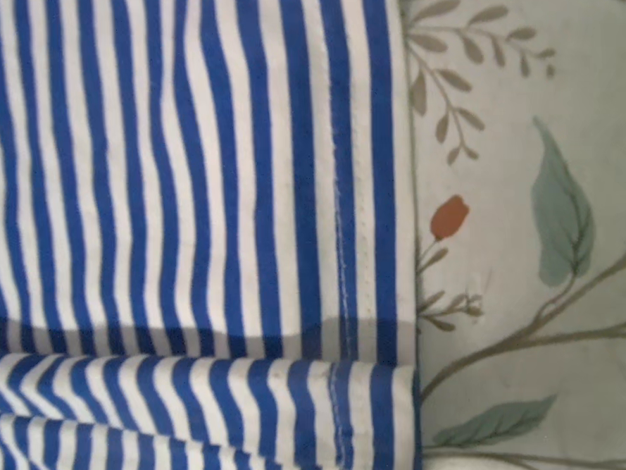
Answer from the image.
Q1. Could you check if the spot at (568, 178) is closer to the camera than 40 millimeters? Answer in JSON.
A1. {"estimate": false}

Q2. am i right that the spot at (140, 212) is further from camera than the spot at (365, 0)
Answer in JSON.
A2. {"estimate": true}

Q3. camera to the spot at (193, 99) distance pls
[millimetres] Answer in JSON.
A3. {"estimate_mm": 119}

Q4. How far does the camera sit from the spot at (343, 137)? [millimetres] Answer in JSON.
A4. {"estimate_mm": 108}

Q5. Estimate depth: the spot at (208, 331). [millimetres] Answer in JSON.
A5. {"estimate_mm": 122}

